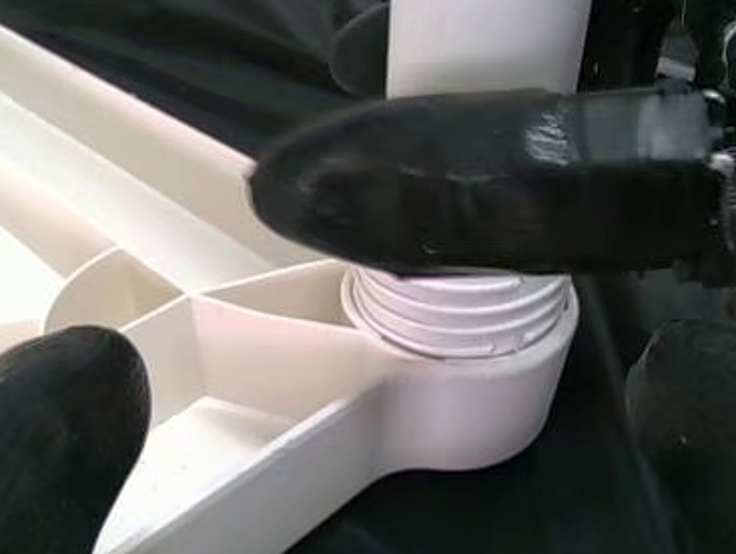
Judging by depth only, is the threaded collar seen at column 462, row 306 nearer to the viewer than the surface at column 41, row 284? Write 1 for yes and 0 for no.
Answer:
1
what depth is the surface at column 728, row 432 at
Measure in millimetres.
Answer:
I'd say 81 mm.
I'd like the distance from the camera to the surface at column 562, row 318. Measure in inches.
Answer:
7.1 in.
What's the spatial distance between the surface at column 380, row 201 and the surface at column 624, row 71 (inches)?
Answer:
Approximately 2.1 in.
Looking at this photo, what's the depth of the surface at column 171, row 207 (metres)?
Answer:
Roughly 0.254 m from the viewpoint.
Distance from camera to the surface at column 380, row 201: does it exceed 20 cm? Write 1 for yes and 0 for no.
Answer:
0
